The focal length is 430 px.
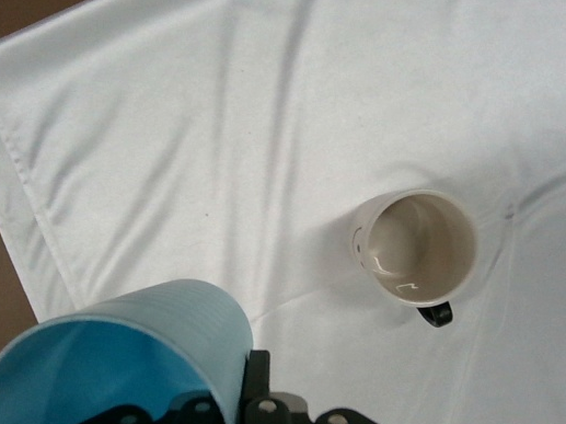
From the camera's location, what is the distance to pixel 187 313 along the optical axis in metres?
0.150

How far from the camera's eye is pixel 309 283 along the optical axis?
42.5 cm

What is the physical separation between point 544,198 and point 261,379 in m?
0.401

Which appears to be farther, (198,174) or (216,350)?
(198,174)

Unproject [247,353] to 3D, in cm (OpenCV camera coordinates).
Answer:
(-1.4, 5.8, 17.2)

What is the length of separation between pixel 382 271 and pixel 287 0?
278 millimetres

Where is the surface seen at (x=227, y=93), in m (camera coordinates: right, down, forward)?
(-0.054, -0.114, 0.414)

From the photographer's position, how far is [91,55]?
40.7 centimetres

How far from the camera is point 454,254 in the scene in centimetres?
36.5

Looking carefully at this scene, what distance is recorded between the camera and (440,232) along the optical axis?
390 millimetres

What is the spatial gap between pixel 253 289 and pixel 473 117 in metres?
0.275

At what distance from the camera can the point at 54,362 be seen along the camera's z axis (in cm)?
15.8

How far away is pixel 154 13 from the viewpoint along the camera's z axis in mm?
406

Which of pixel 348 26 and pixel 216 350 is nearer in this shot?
pixel 216 350

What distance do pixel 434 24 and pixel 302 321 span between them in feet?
1.040

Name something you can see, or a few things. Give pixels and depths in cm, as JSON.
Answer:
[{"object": "mug", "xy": [419, 245], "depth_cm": 42.2}, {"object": "blue cup", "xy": [103, 364], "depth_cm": 17.8}]

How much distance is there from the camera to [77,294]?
420mm
